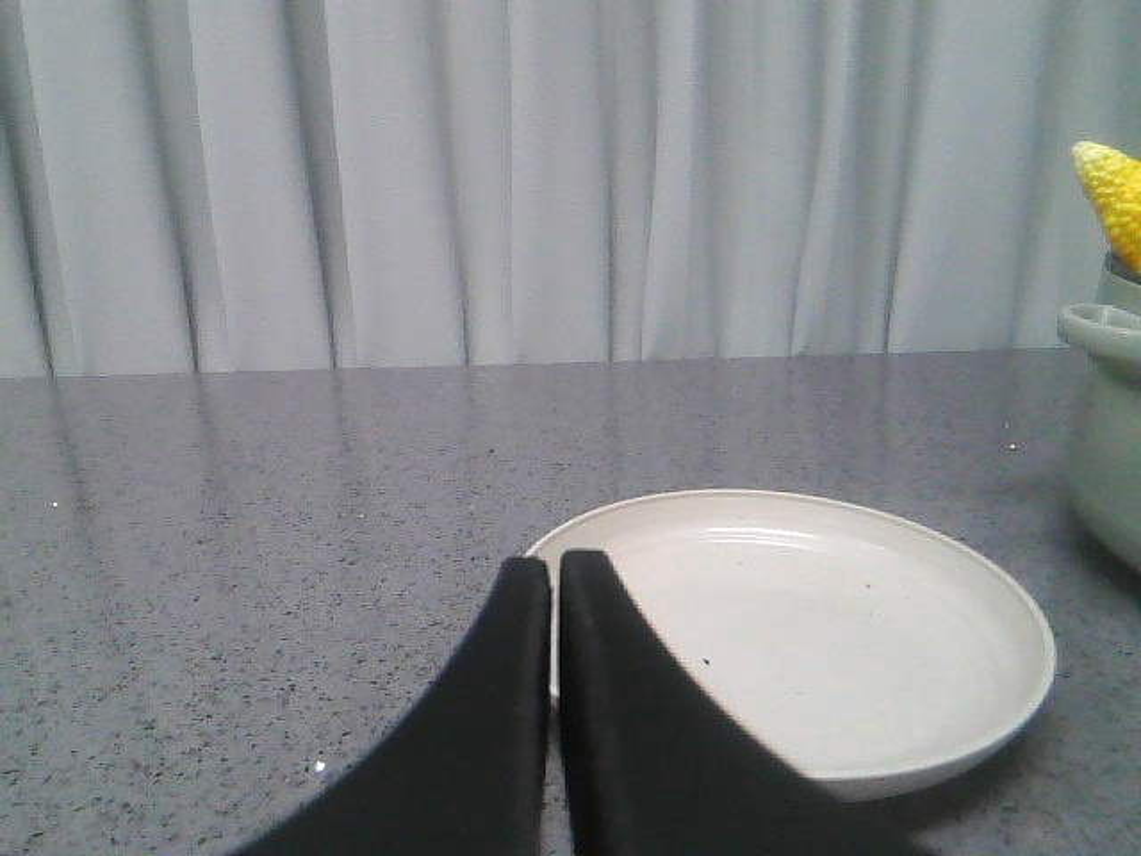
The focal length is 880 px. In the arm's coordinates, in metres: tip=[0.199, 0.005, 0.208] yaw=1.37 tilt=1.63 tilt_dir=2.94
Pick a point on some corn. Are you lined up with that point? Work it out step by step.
Corn: pixel (1111, 173)
Going straight down, the gripper lands: below the image
Offset right in the image ≈ 0.244 m
Offset up in the image ≈ 0.279 m
Image right, in the arm's axes = (cos(yaw), sin(yaw)) = (cos(1.37), sin(1.37)) = (0.199, 0.980)
Image up, in the arm's axes = (-sin(yaw), cos(yaw)) = (-0.980, 0.199)
Move = offset right * image right + offset up * image up = 0.244 * (0.199, 0.980) + 0.279 * (-0.980, 0.199) = (-0.225, 0.295) m
New position = tip + move = (0.199, 0.005) + (-0.225, 0.295) = (-0.026, 0.300) m
Length of the move = sqrt((-0.225)^2 + 0.295^2) = 0.371 m
Lined up (within 0.02 m)? 0.371 >= 0.02, so no
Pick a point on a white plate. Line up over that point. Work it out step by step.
White plate: pixel (861, 641)
Going straight down, the gripper lands: below the image
Offset right in the image ≈ 0.118 m
Offset up in the image ≈ 0.187 m
Image right, in the arm's axes = (cos(yaw), sin(yaw)) = (cos(1.37), sin(1.37)) = (0.199, 0.980)
Image up, in the arm's axes = (-sin(yaw), cos(yaw)) = (-0.980, 0.199)
Move = offset right * image right + offset up * image up = 0.118 * (0.199, 0.980) + 0.187 * (-0.980, 0.199) = (-0.160, 0.153) m
New position = tip + move = (0.199, 0.005) + (-0.160, 0.153) = (0.039, 0.158) m
Length of the move = sqrt((-0.160)^2 + 0.153^2) = 0.221 m
Already lined up (within 0.02 m)? 0.221 >= 0.02, so no
